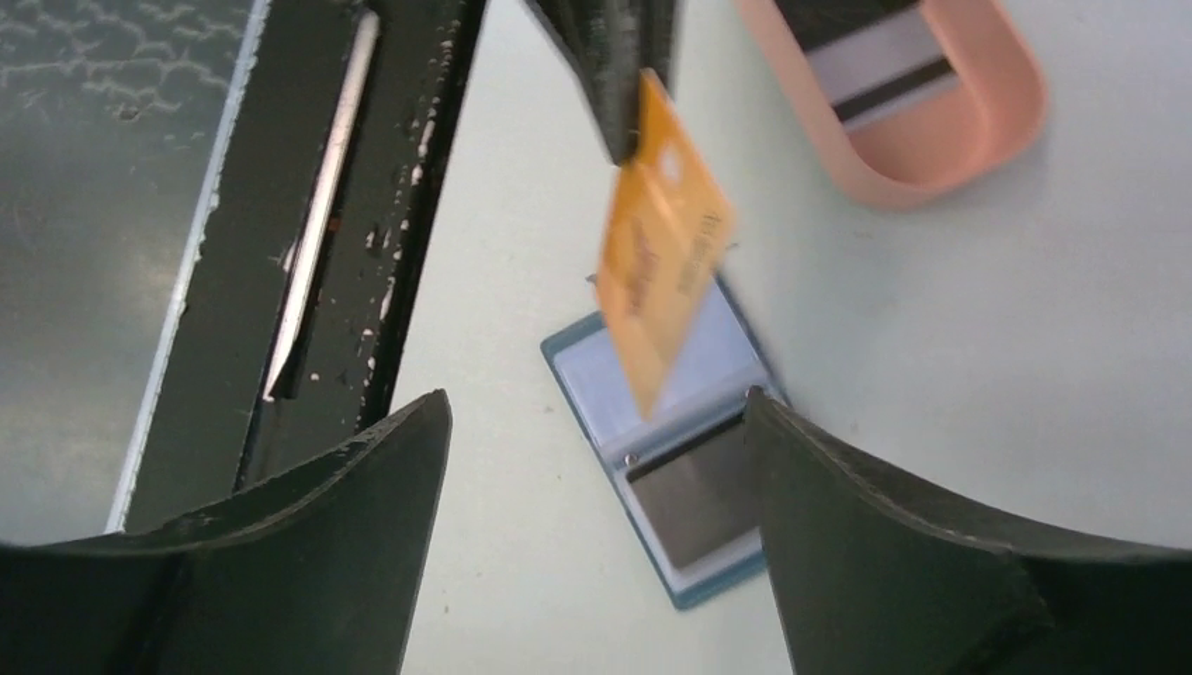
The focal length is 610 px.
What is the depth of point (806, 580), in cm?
10.5
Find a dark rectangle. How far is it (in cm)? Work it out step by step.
Pixel: (693, 488)
Edges: (683, 446), (733, 539)
Span in the image = √((733 − 683)² + (539 − 446)²) = 106 px
True span ≈ 5.1 cm
Depth = focal length × true span / span in the image = 610 × 5.1 / 106 = 29.3 cm
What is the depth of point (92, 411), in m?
0.34
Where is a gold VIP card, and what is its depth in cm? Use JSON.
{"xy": [668, 231], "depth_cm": 14.3}
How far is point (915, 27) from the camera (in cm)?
34.0
